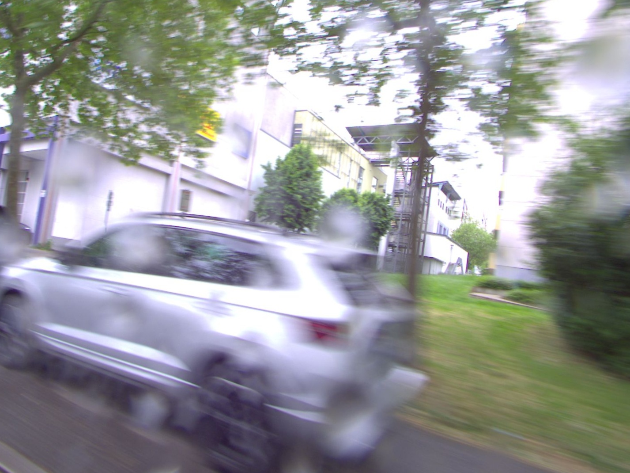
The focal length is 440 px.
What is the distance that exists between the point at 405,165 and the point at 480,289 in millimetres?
17550

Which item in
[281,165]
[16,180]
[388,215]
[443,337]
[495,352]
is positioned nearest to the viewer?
[495,352]

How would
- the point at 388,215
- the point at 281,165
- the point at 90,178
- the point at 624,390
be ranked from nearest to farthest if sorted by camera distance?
the point at 624,390 → the point at 90,178 → the point at 281,165 → the point at 388,215

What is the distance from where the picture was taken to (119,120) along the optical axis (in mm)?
15482

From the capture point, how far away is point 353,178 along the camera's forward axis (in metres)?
52.2

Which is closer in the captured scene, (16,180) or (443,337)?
(443,337)

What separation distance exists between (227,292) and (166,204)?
23417mm

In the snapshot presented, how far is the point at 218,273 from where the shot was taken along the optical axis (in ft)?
9.82

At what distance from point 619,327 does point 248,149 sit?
2591 cm

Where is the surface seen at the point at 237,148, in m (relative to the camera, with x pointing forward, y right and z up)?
(29.90, -5.40, 5.83)

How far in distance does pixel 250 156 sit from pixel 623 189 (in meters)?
24.8

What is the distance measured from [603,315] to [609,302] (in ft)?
1.01

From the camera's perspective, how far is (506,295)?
23.7 m

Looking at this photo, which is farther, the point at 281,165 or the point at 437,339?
the point at 281,165

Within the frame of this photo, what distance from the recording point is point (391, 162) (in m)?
10.5

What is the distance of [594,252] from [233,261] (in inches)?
320

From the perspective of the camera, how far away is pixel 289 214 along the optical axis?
2983 cm

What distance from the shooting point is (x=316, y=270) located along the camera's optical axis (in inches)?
111

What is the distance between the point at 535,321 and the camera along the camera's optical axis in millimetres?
13298

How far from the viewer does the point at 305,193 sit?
98.0ft

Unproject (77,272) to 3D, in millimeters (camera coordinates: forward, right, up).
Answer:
(3619, -2077, -305)

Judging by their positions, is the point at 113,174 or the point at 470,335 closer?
the point at 470,335

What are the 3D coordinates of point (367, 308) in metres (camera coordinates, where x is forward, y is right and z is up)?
(2.73, 0.32, -0.43)
